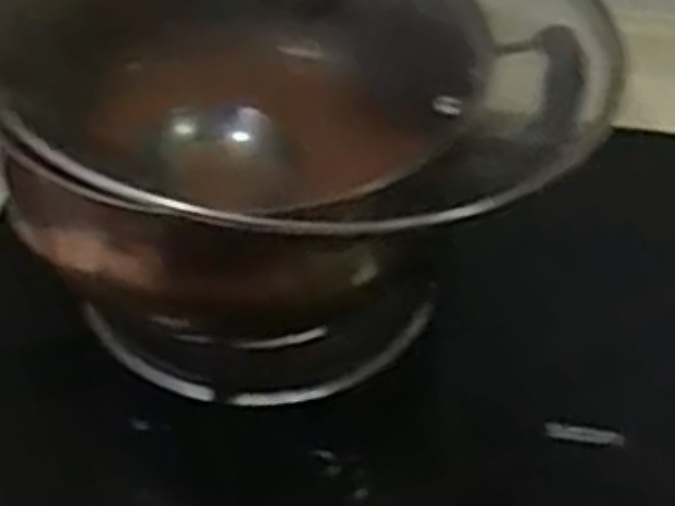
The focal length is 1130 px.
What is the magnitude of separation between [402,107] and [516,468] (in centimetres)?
24.4

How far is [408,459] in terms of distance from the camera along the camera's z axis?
0.708 meters

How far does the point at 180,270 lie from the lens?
535mm

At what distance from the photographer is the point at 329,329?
0.663m

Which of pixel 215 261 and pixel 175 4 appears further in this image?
pixel 175 4

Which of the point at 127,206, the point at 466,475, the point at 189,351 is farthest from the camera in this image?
the point at 466,475

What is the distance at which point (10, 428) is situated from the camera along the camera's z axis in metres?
0.636

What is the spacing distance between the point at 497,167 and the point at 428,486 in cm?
29.7

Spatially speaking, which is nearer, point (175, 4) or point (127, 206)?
point (127, 206)

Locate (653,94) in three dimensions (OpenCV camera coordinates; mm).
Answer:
(247, -124, 884)

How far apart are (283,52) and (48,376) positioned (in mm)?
245

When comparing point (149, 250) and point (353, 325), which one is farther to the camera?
point (353, 325)

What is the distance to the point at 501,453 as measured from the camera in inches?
28.44

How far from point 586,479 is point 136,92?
0.377 meters

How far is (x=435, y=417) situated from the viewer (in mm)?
692

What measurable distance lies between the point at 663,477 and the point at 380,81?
0.311 metres

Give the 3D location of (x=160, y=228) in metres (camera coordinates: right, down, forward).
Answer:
(-0.078, -0.011, 0.494)

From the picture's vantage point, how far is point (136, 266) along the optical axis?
53.6 centimetres

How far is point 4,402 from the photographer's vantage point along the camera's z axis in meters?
0.631

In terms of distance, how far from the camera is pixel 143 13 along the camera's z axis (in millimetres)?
667

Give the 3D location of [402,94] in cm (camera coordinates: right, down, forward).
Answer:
(4.2, -10.3, 73.0)

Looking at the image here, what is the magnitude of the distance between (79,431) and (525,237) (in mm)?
282

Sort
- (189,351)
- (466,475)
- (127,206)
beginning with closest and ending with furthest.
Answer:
1. (127,206)
2. (189,351)
3. (466,475)
